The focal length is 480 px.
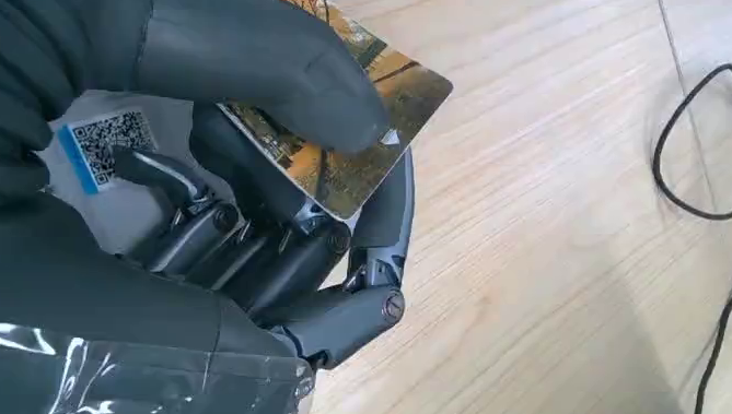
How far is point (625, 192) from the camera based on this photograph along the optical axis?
1.044 ft

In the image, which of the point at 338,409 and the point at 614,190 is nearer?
the point at 338,409

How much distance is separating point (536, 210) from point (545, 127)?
51 mm

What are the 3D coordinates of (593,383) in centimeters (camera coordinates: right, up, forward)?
(14.7, -11.4, 30.1)

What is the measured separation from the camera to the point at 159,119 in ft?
0.538

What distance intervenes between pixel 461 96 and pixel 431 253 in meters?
0.085

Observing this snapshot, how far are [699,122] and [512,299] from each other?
0.242 metres

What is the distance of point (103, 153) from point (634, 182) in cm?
32.0

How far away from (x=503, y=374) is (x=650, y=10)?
0.280m

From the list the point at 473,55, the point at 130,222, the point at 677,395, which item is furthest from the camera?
the point at 677,395

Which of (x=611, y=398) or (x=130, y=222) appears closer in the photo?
(x=130, y=222)

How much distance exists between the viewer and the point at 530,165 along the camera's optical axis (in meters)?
0.273

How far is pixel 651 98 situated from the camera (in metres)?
0.336

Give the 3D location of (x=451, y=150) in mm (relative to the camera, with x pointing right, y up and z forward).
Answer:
(44, 29, 245)

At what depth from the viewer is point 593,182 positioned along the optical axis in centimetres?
30.2

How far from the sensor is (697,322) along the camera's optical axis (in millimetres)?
367

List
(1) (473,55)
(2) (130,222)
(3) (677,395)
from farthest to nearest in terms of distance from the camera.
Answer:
(3) (677,395), (1) (473,55), (2) (130,222)

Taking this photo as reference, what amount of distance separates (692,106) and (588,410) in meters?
0.246

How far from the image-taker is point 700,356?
37.0cm

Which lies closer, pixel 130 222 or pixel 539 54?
pixel 130 222

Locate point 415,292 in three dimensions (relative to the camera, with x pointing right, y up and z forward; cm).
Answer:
(2.4, -4.2, 23.1)

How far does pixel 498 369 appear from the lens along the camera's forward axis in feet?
0.847

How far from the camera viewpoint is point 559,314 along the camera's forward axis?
284 millimetres
